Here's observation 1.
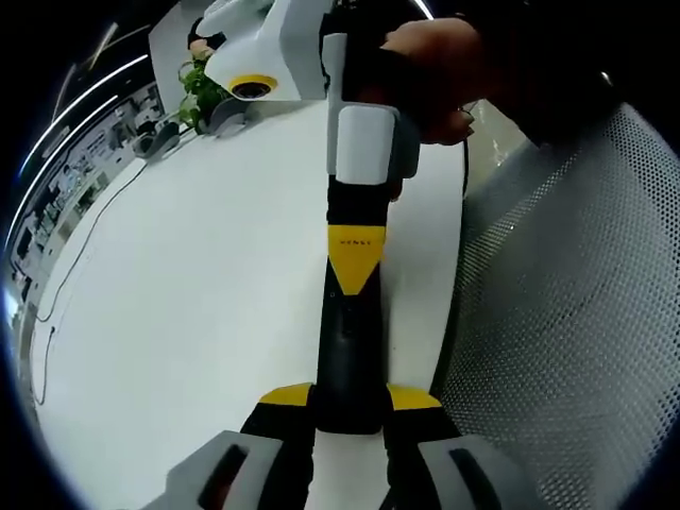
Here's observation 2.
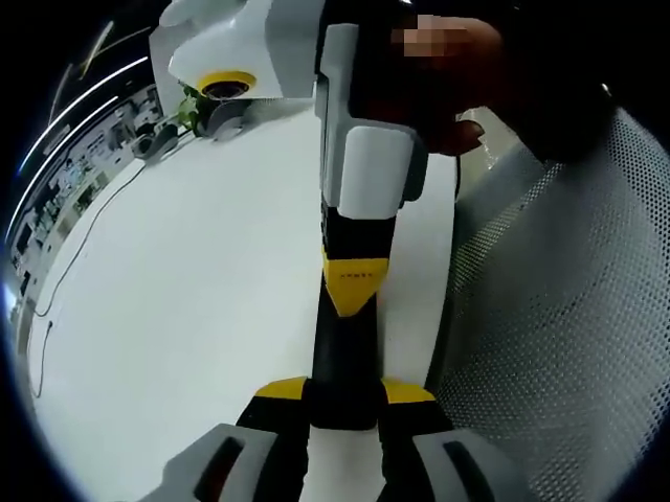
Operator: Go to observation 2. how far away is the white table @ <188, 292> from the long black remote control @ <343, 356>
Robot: It comes to 14.6 cm.
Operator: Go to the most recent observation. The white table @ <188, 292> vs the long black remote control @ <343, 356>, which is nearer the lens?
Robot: The long black remote control is closer.
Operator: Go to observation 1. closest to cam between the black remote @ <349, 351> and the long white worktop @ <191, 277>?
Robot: That's the black remote.
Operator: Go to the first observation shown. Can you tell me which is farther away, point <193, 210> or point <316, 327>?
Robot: Point <193, 210> is the more distant one.
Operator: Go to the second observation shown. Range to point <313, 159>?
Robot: Close to 27.6 cm.
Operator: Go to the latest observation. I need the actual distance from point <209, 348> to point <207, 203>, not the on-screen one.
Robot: About 18.8 cm.
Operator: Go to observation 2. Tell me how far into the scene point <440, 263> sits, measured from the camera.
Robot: About 17.2 cm from the camera.
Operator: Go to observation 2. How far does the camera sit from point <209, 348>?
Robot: Somewhere near 13.2 cm.
